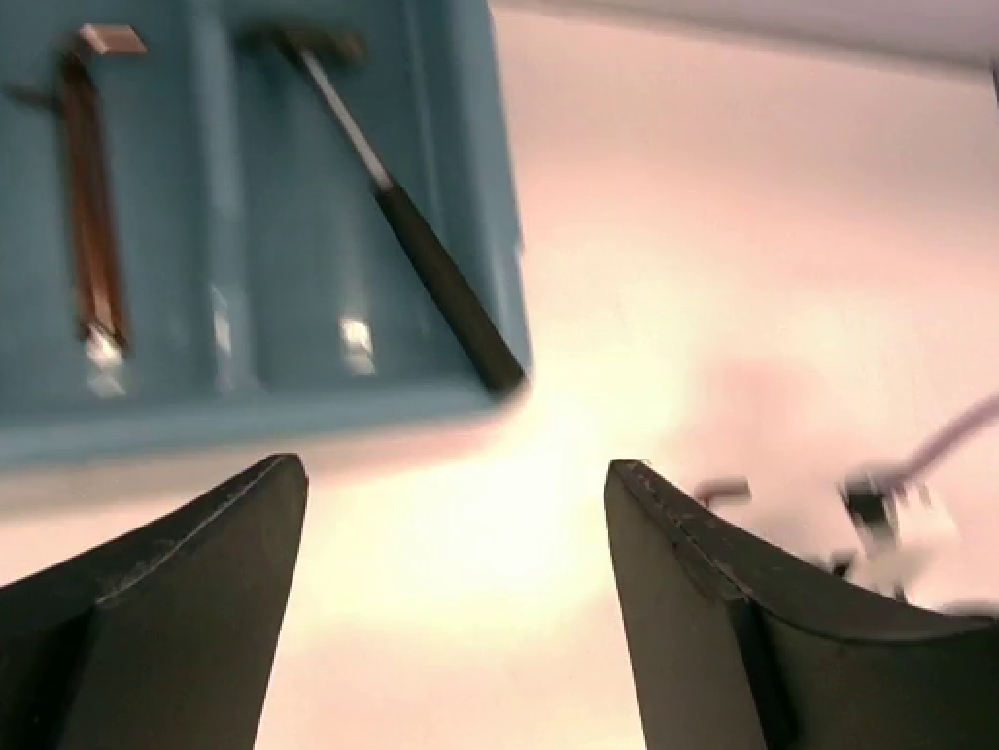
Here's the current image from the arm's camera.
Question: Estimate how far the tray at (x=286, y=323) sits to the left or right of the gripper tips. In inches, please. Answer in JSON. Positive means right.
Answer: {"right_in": -3.9}

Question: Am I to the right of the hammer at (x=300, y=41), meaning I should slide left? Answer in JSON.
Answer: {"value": true}

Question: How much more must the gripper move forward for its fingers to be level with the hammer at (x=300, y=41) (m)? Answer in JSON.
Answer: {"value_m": 0.310}

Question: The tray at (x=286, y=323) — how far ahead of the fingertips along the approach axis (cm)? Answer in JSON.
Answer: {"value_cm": 19.6}

